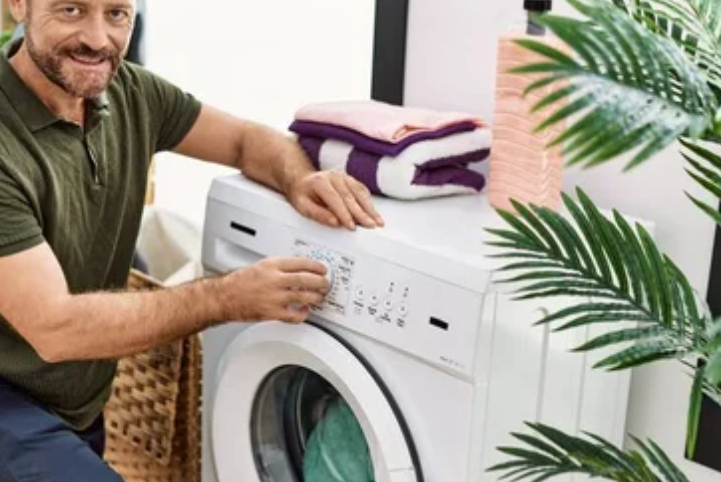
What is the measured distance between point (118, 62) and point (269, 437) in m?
0.65

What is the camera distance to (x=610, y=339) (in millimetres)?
1148

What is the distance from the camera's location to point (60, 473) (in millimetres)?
1696

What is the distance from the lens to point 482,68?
6.58 feet

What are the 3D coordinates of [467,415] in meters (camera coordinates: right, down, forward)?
(0.14, 0.23, 1.53)

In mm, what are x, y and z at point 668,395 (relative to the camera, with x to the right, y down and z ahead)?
(479, 240, 1832)

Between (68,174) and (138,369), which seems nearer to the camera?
(68,174)

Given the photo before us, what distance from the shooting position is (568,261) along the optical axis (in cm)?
123

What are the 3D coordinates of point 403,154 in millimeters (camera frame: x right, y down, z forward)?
(65, -132, 1767)

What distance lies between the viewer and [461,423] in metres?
1.54

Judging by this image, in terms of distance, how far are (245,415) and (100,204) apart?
411 mm

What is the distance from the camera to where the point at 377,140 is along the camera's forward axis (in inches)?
70.2

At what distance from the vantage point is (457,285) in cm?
151

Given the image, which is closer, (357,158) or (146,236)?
(357,158)

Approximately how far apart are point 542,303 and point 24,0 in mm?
883

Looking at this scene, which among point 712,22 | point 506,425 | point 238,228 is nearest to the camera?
point 712,22

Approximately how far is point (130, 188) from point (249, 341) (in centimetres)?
33

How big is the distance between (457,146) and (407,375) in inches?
16.1

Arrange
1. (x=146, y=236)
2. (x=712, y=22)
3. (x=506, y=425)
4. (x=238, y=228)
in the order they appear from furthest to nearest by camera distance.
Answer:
1. (x=146, y=236)
2. (x=238, y=228)
3. (x=506, y=425)
4. (x=712, y=22)

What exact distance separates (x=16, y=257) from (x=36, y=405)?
1.11ft

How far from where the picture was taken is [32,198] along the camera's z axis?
5.38 feet

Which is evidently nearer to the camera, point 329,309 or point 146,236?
point 329,309

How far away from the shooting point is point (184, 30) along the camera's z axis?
2.82m
